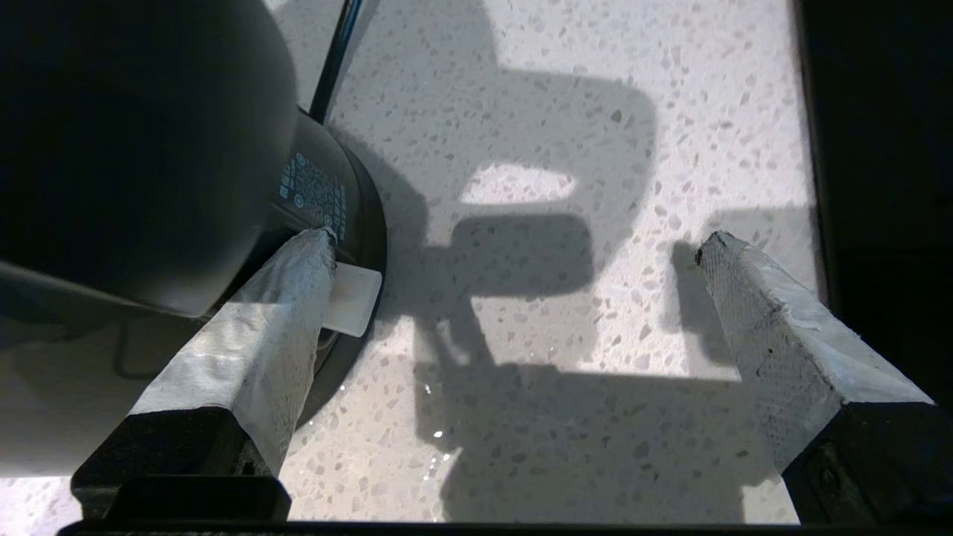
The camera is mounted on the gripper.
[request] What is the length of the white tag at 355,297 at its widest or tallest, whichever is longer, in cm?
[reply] Around 1.7 centimetres.
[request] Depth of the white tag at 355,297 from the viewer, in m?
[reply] Around 0.120 metres.
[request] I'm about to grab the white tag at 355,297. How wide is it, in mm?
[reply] Around 11 millimetres.
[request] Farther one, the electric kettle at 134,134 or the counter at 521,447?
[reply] The counter.
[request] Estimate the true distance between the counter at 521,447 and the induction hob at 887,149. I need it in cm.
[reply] Around 13.3 centimetres.
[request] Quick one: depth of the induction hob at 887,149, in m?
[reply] Around 0.134 metres.
